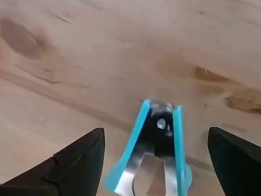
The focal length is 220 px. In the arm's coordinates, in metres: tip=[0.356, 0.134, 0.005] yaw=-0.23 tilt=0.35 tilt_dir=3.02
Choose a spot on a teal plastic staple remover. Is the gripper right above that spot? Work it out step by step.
Teal plastic staple remover: at (157, 136)
Going straight down, the gripper lands at: (164, 126)
Error right in the picture: about -0.004 m
Error up in the picture: about -0.006 m
Picture right, in the arm's axes = (cos(yaw), sin(yaw)) = (cos(-0.23), sin(-0.23)) = (0.974, -0.228)
Picture up, in the arm's axes = (-sin(yaw), cos(yaw)) = (0.228, 0.974)
Move = error right * picture right + error up * picture up = -0.004 * (0.974, -0.228) + (-0.006) * (0.228, 0.974) = (-0.005, -0.005) m
Target = tip + move = (0.356, 0.134) + (-0.005, -0.005) = (0.351, 0.129) m
Length of the move = sqrt((-0.005)^2 + (-0.005)^2) = 0.007 m
Lined up (within 0.02 m)? 0.007 < 0.02, so yes
